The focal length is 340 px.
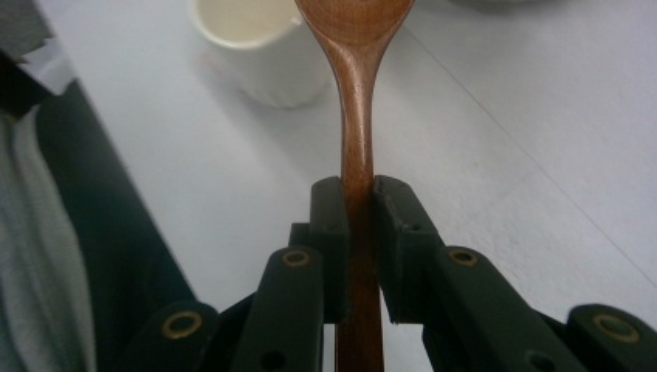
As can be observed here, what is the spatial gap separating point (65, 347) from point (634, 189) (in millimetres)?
391

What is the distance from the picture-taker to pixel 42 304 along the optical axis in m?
0.253

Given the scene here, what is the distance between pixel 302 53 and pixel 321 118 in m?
0.052

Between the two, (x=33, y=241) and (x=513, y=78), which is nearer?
(x=513, y=78)

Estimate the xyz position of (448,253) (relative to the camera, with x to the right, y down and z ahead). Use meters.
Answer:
(0.025, 0.014, 0.070)

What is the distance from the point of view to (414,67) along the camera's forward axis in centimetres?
20.7

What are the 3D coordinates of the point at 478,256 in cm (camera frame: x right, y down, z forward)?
(3.1, 1.5, 6.9)

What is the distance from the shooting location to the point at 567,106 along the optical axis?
0.619 ft

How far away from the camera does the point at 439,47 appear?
0.681 ft

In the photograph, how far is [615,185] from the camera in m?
0.177

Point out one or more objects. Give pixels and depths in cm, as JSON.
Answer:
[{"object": "spoon", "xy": [355, 99], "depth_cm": 9.6}, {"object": "small white cup", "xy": [256, 47], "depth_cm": 14.6}]

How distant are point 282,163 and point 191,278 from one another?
0.089 meters

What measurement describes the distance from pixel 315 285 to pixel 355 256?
31mm

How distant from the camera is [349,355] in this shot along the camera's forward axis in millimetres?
83

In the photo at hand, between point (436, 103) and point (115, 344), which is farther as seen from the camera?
point (115, 344)

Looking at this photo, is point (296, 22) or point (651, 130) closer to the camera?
point (296, 22)

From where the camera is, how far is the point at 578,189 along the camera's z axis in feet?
0.588

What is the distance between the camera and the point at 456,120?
197 mm
